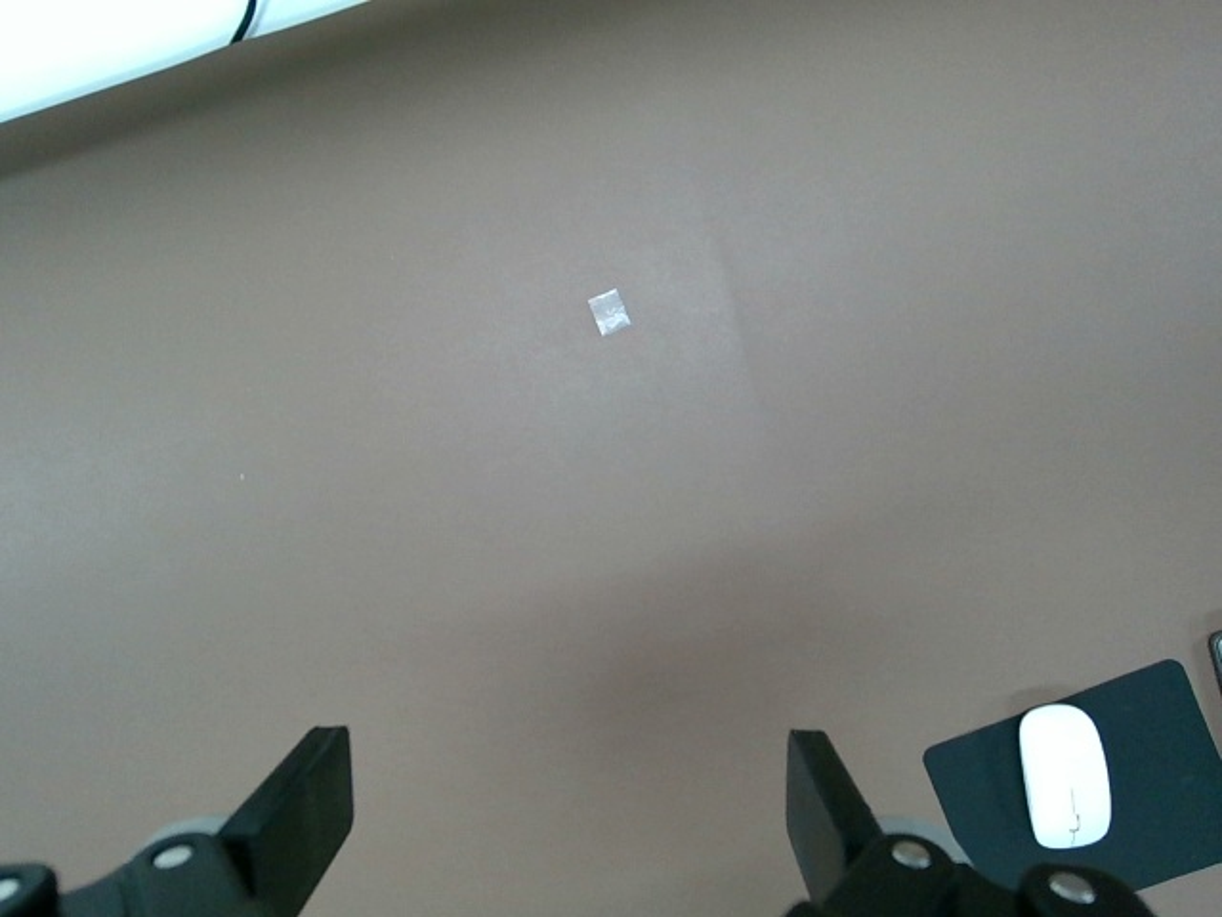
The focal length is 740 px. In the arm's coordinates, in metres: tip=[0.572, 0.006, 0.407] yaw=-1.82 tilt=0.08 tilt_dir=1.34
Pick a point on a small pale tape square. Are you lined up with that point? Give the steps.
Small pale tape square: at (608, 310)
Spot straight below the gripper: (649, 498)
Gap right in the picture ≈ -0.030 m
Gap up in the picture ≈ 0.146 m
Picture right, in the arm's axes = (cos(yaw), sin(yaw)) = (cos(-1.82), sin(-1.82)) = (-0.247, -0.969)
Picture up, in the arm's axes = (-sin(yaw), cos(yaw)) = (0.969, -0.247)
Move = gap right · picture right + gap up · picture up = -0.030 · (-0.247, -0.969) + 0.146 · (0.969, -0.247) = (0.149, -0.007) m
Target = tip + move = (0.572, 0.006) + (0.149, -0.007) = (0.721, -0.001) m
Length of the move = √(0.149² + (-0.007)²) = 0.149 m
Lined up (within 0.02 m)? 0.149 ≥ 0.02, so no
